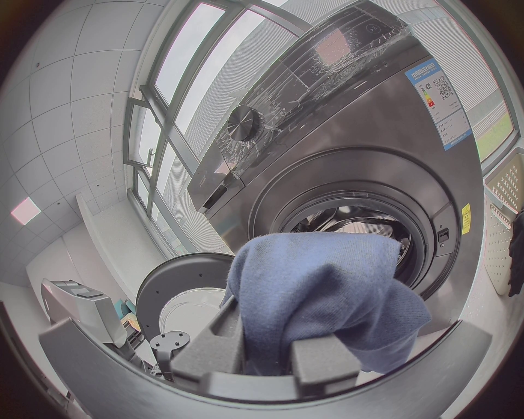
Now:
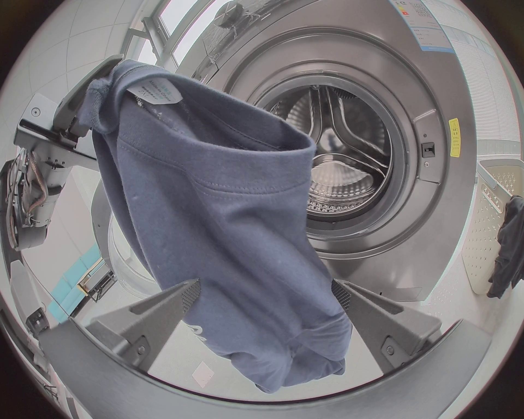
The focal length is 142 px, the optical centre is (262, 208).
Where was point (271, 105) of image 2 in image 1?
[304, 219]
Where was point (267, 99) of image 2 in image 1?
[302, 217]
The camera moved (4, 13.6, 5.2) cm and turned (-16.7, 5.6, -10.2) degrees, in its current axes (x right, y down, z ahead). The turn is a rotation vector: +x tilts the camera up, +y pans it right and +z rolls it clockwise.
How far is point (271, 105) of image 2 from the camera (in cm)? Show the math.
Match in image 1: (304, 219)
Lens distortion: too large to triangulate
Depth ≈ 21.6 cm
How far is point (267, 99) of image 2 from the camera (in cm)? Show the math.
Match in image 1: (302, 217)
Lens distortion: too large to triangulate
Depth ≈ 19.9 cm
